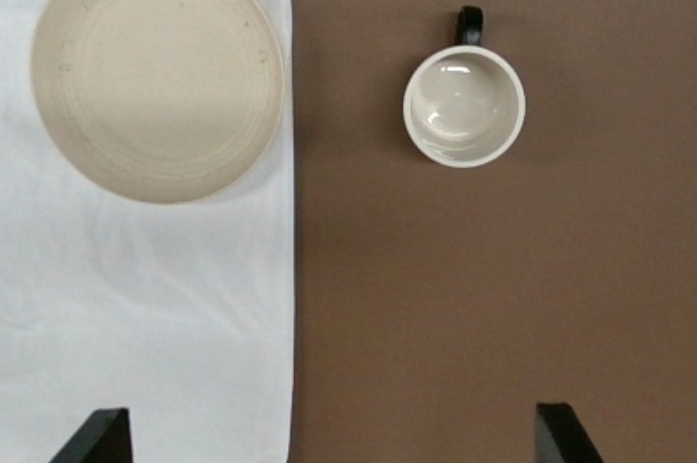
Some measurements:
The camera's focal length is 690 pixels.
Measuring sideways from the mug at x=464, y=103, which edge of the frame, right or left, could a ruler reach in the shortest distance?

right

To find the mug at x=464, y=103 in a copy of this photo rotated 180 degrees, should you look on the right or left?

left

Centered and lined up on top of the plate at x=156, y=52, would the mug at x=464, y=103 extend past both ends of it?

no

If both sat the same distance from one lamp, which of the mug at x=464, y=103 or the plate at x=156, y=52 would cast the smaller shadow?

the mug

If the image were rotated a full 360 degrees, which side would the plate at x=156, y=52 be on, left or right?

left

